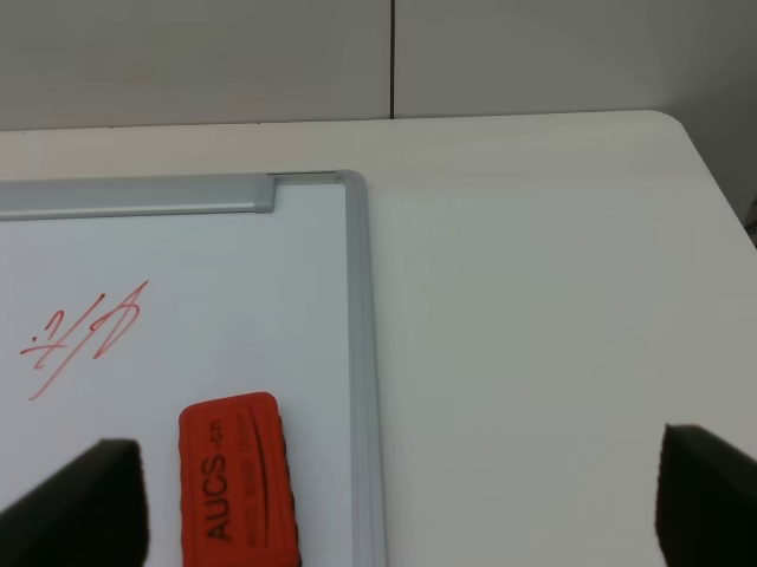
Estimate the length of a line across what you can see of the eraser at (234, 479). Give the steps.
Actual span ≈ 5.4 cm
Edges: (181, 480), (289, 479)
Span in pixels = √((289 - 181)² + (480 - 479)²) = 108 px
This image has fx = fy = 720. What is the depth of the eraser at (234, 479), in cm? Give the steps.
Depth = focal length × actual span / span in pixels = 720 × 5.4 / 108 = 36.0 cm
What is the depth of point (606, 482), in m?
0.40
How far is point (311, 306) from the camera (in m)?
0.49
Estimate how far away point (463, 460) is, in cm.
41.2
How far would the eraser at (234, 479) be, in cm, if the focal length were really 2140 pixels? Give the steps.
Depth = focal length × actual span / span in pixels = 2140 × 5.4 / 108 = 107.0 cm
